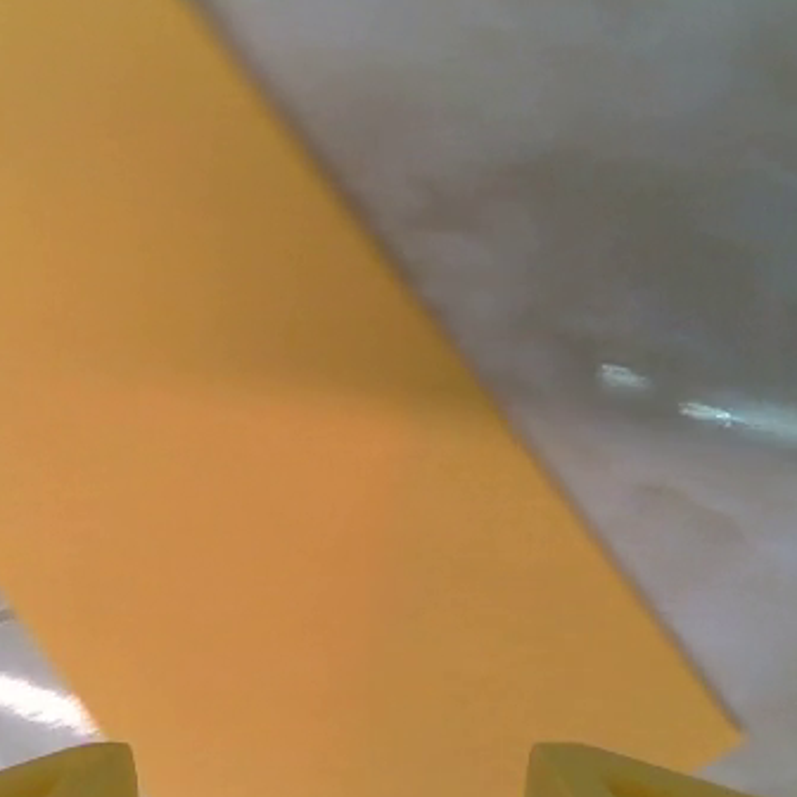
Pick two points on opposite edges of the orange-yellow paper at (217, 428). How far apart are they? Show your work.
Physical size ≈ 9.7 cm
Opposite edges: (2, 589), (402, 292)
Size in the image = √((402 − 2)² + (589 − 292)²) = 498 px
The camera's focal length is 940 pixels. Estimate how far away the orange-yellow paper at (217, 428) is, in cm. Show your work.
Distance = focal length × physical size / size in the image = 940 × 9.7 / 498 = 18.3 cm
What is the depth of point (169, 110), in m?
0.166
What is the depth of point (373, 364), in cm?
16.5
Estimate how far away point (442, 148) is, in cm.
15.9
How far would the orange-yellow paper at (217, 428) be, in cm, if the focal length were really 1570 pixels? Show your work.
Distance = focal length × physical size / size in the image = 1570 × 9.7 / 498 = 30.6 cm
